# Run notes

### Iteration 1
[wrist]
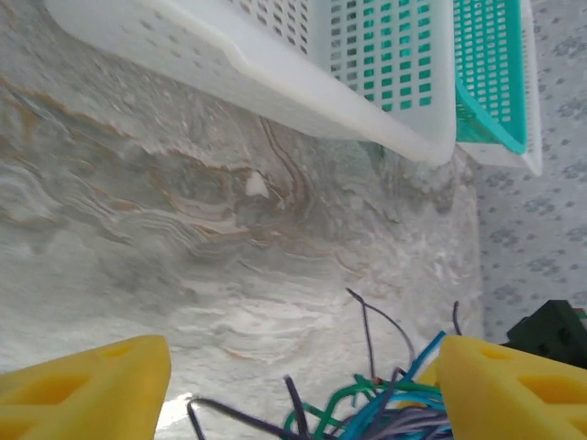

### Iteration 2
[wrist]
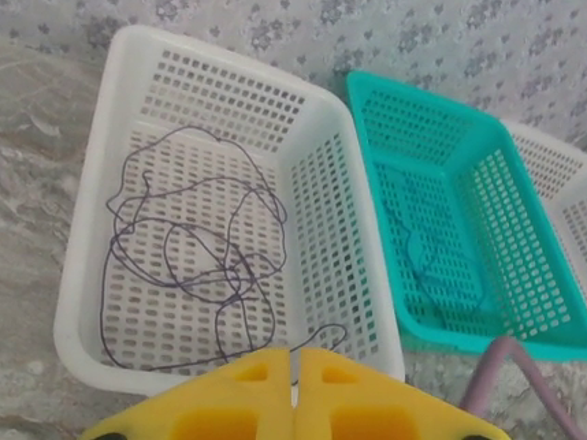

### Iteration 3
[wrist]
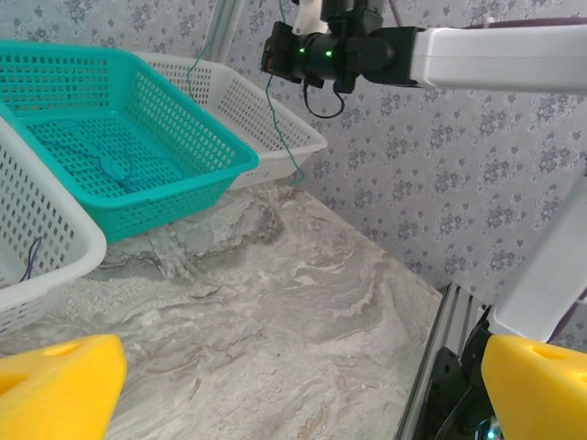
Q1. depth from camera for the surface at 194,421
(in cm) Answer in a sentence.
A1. The camera is 32.8cm from the surface at 194,421.

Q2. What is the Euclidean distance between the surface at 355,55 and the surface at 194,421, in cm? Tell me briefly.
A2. Approximately 41.0cm.

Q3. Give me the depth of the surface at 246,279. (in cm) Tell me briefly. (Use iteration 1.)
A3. Roughly 23.8cm.

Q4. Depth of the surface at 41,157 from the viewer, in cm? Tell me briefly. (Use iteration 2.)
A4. 49.6cm, roughly.

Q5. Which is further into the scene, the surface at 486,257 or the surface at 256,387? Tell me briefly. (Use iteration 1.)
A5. The surface at 486,257.

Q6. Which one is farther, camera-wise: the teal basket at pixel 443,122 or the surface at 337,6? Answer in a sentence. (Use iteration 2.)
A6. The teal basket at pixel 443,122 is more distant.

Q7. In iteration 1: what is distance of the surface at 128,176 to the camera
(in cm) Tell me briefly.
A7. About 18.2cm from the camera.

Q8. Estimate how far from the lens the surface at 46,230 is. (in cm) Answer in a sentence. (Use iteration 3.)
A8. It's about 33.3cm away.

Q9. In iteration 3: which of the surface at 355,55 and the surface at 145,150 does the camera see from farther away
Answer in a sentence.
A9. I think the surface at 145,150.

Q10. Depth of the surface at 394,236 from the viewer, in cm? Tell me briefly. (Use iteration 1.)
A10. 41.0cm or so.

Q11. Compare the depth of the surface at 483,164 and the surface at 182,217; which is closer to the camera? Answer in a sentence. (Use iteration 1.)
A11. The surface at 182,217 is in front.

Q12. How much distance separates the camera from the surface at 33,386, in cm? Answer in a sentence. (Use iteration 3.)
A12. The depth is 6.6cm.

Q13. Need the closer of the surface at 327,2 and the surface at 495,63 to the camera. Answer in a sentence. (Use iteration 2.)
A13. The surface at 327,2 is closest.

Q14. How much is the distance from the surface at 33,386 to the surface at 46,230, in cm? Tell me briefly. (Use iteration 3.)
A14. About 32.6cm apart.

